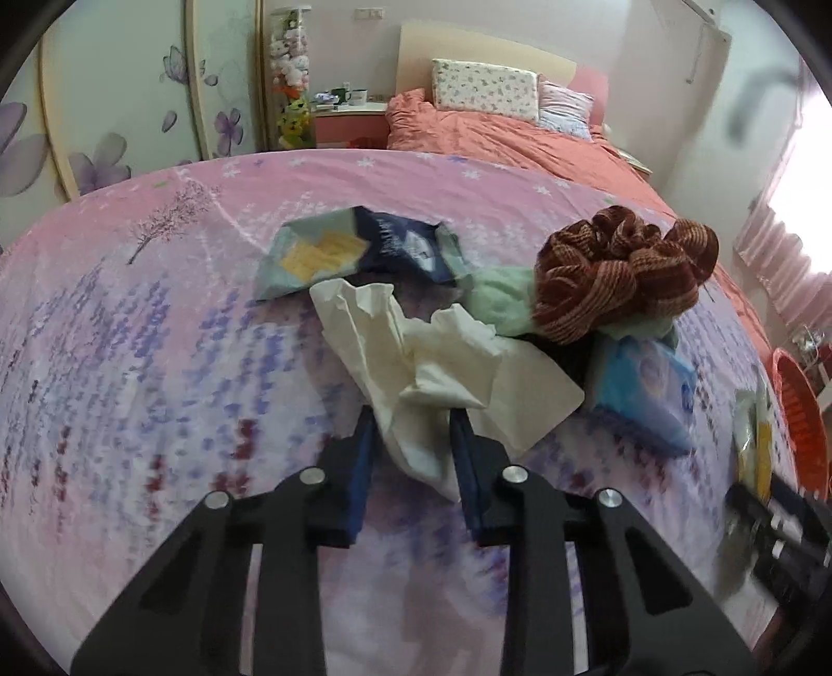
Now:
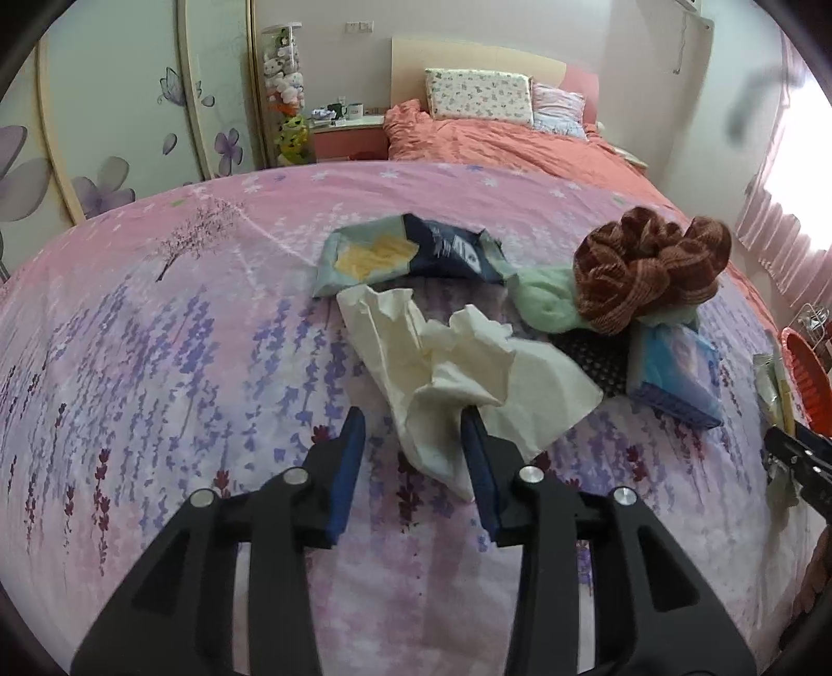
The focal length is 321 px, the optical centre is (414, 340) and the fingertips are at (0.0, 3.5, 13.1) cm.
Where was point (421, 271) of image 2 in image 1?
[366, 267]
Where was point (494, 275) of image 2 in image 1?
[447, 274]
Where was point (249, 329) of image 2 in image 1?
[197, 317]
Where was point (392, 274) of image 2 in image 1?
[336, 270]
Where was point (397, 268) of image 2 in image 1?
[342, 267]
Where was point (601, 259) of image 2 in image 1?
[564, 259]
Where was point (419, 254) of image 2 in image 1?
[369, 251]
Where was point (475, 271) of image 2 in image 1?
[424, 270]
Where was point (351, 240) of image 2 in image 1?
[300, 235]
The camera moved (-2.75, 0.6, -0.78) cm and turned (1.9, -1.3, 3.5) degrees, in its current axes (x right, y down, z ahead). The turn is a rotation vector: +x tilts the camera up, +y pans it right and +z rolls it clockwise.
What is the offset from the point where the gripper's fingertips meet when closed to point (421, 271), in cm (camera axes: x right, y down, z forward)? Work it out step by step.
Match in image 1: (366, 267)
Lens distortion: small
Without the rotation = (366, 267) rotated by (-1.9, 1.3, -3.5) degrees = (370, 281)
Disparity in x = 370 - 421 = -51 px
Pixels from centre = 370 - 414 = -44 px
Depth = (focal length × move right - pixels from centre × move ahead) / disparity = (321 × (-2.75) - (-44) × (-0.78)) / (-51) = (-882.75 - 34.32) / (-51) = -917.07 / (-51) = 18.0 cm
Right of the camera = (x - centre x) × depth / focal length = (421 - 414) × 18.0 / 321 = 0.4 cm
Down from the camera = (y - centre y) × depth / focal length = (271 - 340) × 18.0 / 321 = -3.9 cm
Offset = (right, down, depth) - fingertips = (0.4, -3.9, 18.0) - (0.0, 3.5, 13.1) = (0.4, -7.4, 4.9) cm
Would the fingertips close on that exact spot? no
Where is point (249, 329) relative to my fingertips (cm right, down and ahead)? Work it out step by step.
Match in image 1: (197, 317)
Lens distortion: too large to triangulate
Depth by eye ≈ 16.3 cm
Right of the camera ≈ -9.2 cm
Down from the camera ≈ -0.6 cm
Offset = (right, down, depth) - fingertips = (-9.2, -0.6, 16.3) - (0.0, 3.5, 13.1) = (-9.2, -4.1, 3.2) cm
Would the fingertips close on that exact spot? no
